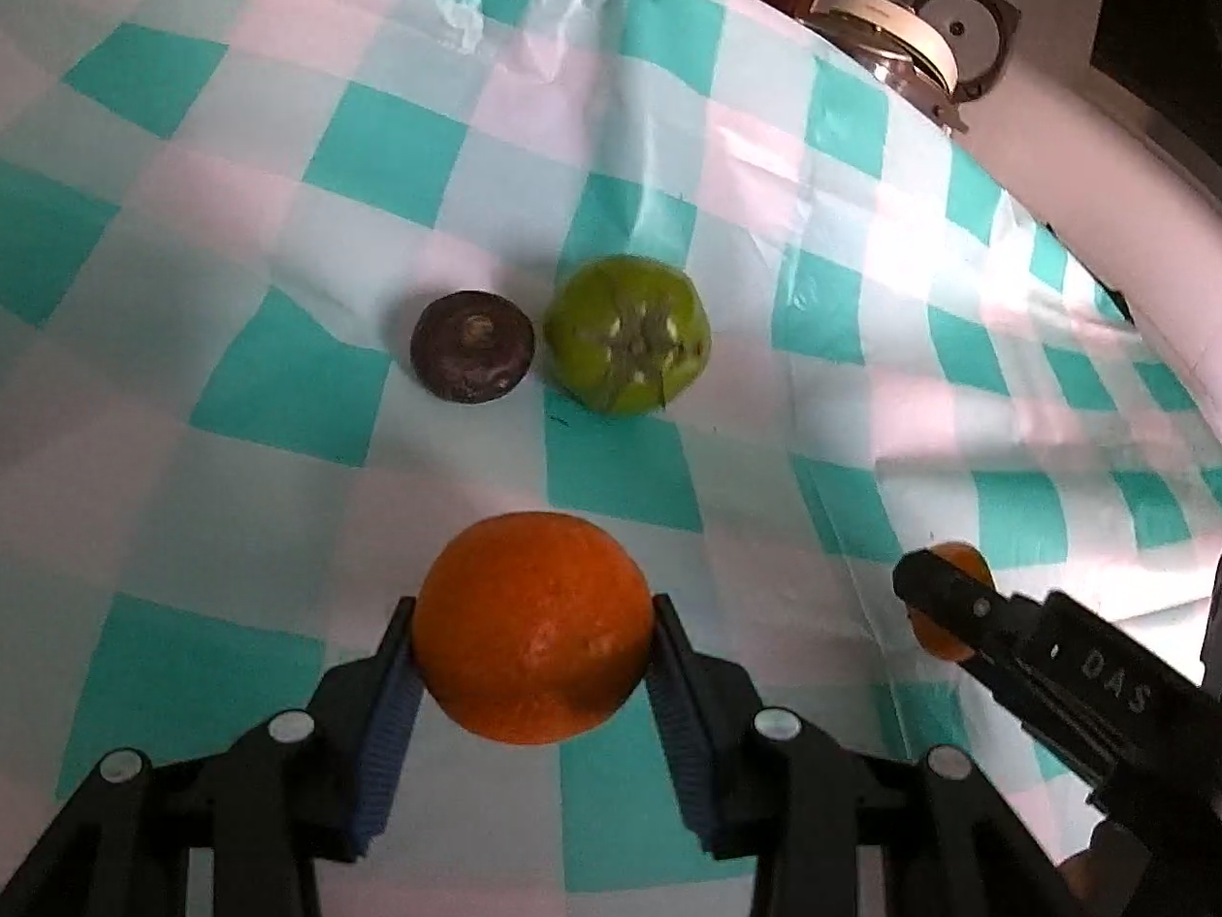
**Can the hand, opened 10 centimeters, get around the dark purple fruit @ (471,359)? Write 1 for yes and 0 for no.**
1

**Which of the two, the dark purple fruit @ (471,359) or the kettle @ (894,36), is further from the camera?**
kettle

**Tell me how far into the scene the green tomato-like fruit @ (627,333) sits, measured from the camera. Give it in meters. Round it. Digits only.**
0.20

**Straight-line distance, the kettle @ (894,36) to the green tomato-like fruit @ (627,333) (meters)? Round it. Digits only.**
0.89

